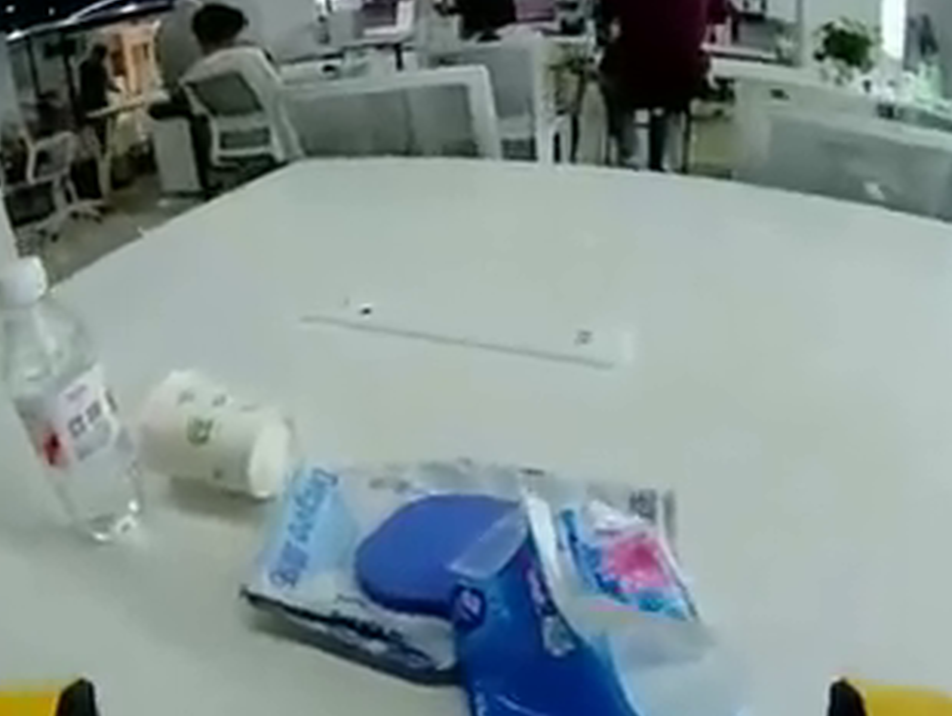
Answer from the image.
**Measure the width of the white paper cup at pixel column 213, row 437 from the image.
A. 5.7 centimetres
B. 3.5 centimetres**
A

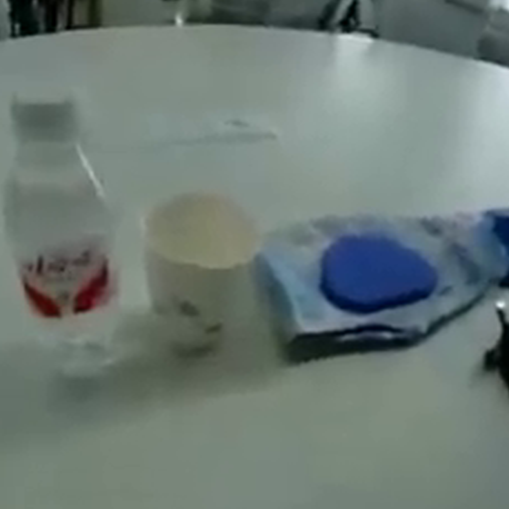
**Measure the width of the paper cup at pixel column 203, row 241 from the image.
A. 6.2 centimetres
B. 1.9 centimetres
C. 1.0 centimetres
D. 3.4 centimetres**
A

